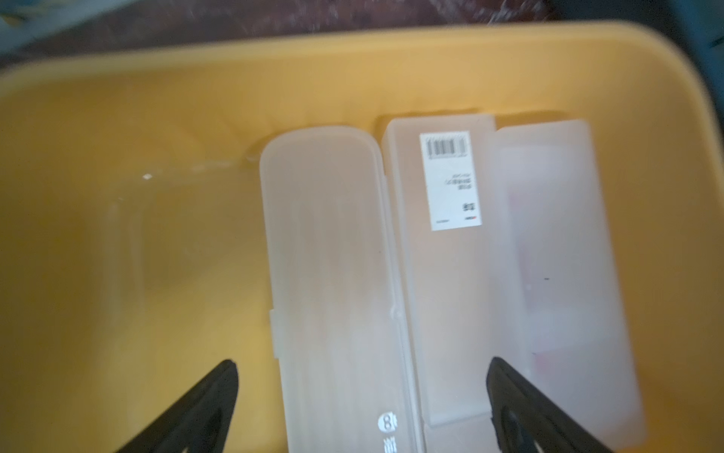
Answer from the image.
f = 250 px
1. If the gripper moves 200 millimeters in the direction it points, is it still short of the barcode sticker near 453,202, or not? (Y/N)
N
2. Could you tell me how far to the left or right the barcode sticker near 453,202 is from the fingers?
56 millimeters right
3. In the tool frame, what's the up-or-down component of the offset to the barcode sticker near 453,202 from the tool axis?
30 millimeters up
